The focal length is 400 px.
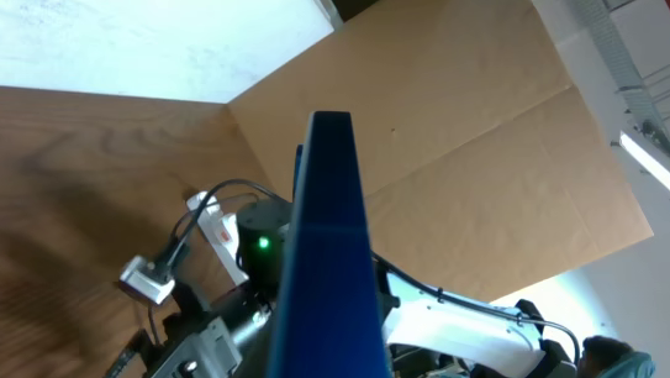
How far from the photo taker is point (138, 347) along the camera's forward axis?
35.2 cm

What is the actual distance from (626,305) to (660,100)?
5.875 feet

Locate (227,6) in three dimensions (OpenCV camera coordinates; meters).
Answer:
(-0.159, -0.268, 0.582)

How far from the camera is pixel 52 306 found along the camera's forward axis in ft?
1.264

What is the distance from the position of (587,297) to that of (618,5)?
94.01 inches

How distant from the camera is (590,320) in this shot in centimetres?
365.6

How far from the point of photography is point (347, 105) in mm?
1037

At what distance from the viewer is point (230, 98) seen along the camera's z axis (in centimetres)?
107.1

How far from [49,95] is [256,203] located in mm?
360

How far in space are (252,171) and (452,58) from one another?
568 millimetres

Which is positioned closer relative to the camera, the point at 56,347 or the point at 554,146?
the point at 56,347

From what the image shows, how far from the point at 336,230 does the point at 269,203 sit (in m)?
0.331

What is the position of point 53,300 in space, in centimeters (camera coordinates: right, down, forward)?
(-28.4, 11.3, 38.9)

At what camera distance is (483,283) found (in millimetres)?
1064

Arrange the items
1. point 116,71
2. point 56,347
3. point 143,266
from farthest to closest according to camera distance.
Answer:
point 116,71
point 56,347
point 143,266

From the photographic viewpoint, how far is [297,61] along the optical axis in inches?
40.73

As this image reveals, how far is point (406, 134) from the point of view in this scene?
3.369ft

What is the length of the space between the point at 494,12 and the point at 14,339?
1.035 m

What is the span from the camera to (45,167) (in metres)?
0.457

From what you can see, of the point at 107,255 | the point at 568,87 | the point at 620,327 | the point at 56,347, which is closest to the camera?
the point at 56,347

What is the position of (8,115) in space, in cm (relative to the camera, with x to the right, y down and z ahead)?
(-38.0, -8.5, 44.5)

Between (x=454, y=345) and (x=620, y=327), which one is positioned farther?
(x=620, y=327)

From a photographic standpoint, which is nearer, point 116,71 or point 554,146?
point 116,71
